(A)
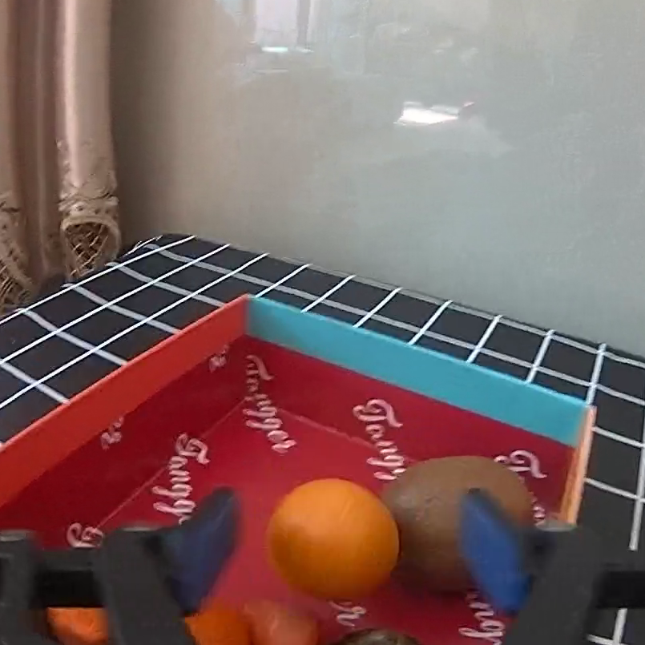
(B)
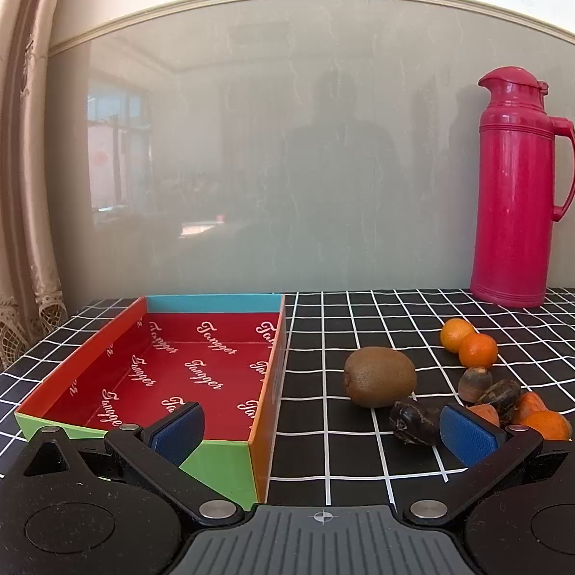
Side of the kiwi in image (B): right.
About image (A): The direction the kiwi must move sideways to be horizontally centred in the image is left.
